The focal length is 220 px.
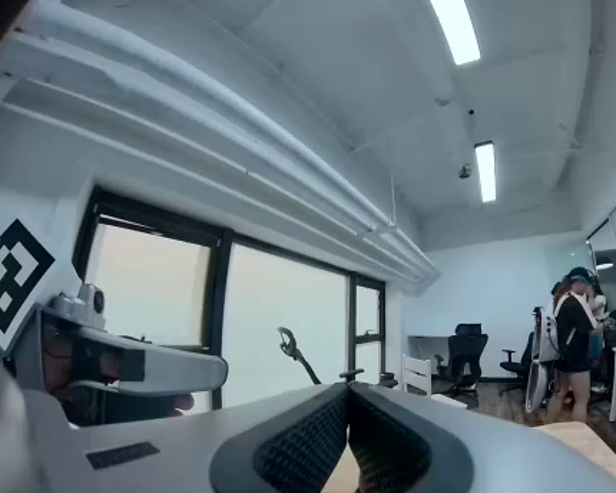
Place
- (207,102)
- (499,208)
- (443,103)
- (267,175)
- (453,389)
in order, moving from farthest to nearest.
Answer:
1. (499,208)
2. (453,389)
3. (443,103)
4. (267,175)
5. (207,102)

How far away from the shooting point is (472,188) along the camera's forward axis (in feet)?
9.525

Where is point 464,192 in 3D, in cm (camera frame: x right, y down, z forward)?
(263.7, -101.2, 305.0)

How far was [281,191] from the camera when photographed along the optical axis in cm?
148.1

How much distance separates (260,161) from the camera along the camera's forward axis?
4.076ft

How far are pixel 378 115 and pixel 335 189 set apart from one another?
4.681 feet

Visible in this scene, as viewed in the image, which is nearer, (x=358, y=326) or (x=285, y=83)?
(x=285, y=83)

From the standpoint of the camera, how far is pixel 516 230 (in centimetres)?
272.8

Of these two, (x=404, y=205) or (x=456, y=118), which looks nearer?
(x=456, y=118)

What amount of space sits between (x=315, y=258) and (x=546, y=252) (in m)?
3.861

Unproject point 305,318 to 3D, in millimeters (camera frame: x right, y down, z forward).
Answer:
(-36, 719, 2073)

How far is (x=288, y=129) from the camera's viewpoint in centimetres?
175.9

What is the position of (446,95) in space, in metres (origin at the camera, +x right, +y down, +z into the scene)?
(1.279, -1.569, 1.649)

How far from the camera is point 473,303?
2.946m

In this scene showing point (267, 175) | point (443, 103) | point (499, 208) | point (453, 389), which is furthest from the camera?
point (499, 208)

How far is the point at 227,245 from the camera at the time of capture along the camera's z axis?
157.0 centimetres

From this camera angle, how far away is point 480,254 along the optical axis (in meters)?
3.089

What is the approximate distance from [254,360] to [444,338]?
3.226m

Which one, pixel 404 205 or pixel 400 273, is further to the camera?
pixel 404 205

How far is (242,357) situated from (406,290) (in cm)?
285.9

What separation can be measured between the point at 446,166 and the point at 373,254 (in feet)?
5.885

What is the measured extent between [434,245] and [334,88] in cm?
330.8

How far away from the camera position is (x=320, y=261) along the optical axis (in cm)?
233.8
